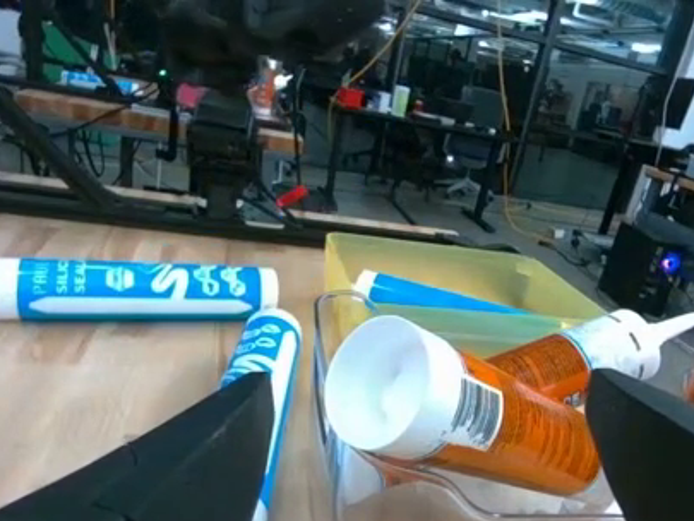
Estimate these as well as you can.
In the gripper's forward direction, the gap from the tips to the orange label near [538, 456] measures 9 centimetres.
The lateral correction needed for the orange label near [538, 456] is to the right.
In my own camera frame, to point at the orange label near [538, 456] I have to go down.
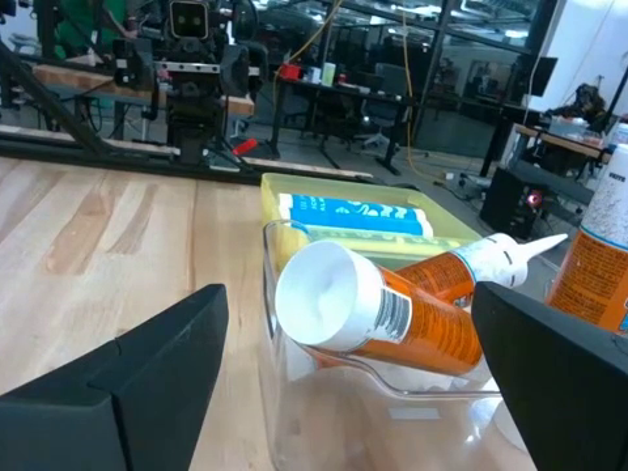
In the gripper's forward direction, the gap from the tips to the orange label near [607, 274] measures 13 centimetres.
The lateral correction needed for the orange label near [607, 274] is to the right.
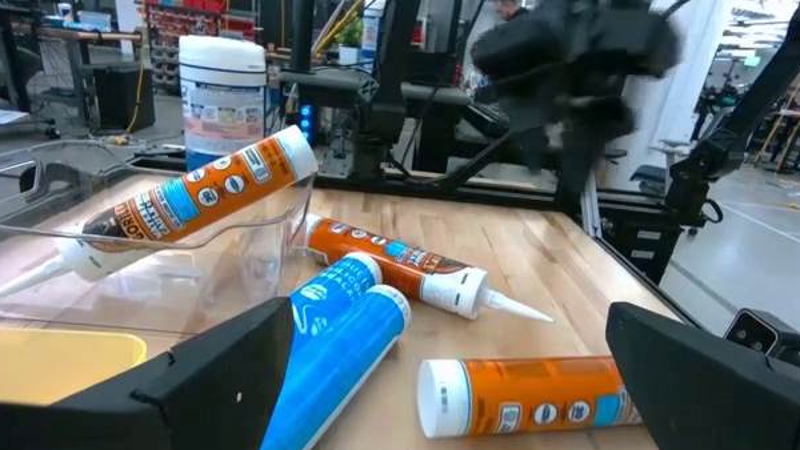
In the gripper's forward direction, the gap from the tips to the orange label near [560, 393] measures 13 centimetres.
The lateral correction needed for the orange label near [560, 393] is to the right.
